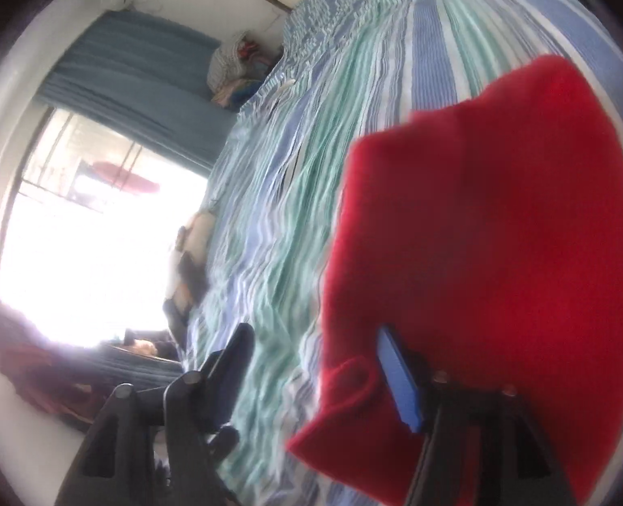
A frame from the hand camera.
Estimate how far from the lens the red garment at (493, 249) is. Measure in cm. Maybe 10.3 centimeters.
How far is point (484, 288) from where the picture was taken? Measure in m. Close to 0.102 meters.
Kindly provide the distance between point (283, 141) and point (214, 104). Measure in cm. I'd say 157.3 centimeters.
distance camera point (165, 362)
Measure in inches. It's 63.1 inches away.
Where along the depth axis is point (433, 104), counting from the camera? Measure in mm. Somewhere near 173 millimeters.
